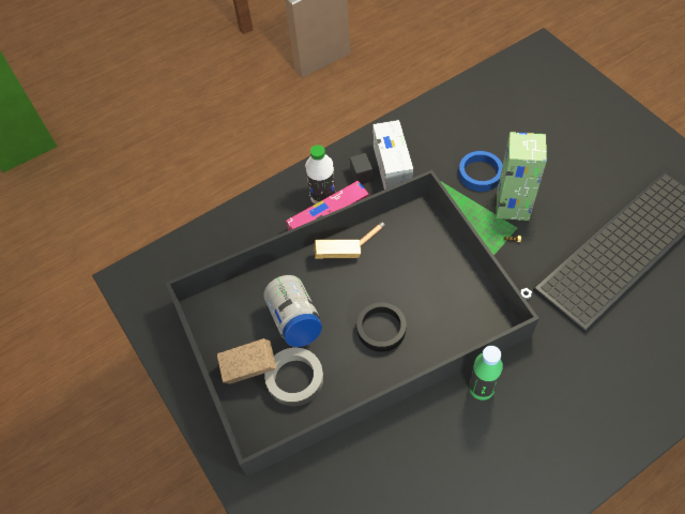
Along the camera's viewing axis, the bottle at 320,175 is five feet out.
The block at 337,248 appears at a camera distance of five feet.
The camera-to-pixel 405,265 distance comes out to five feet.
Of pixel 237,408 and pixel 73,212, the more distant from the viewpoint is pixel 73,212.
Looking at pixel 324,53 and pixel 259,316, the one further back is pixel 324,53.
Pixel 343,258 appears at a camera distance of five feet.
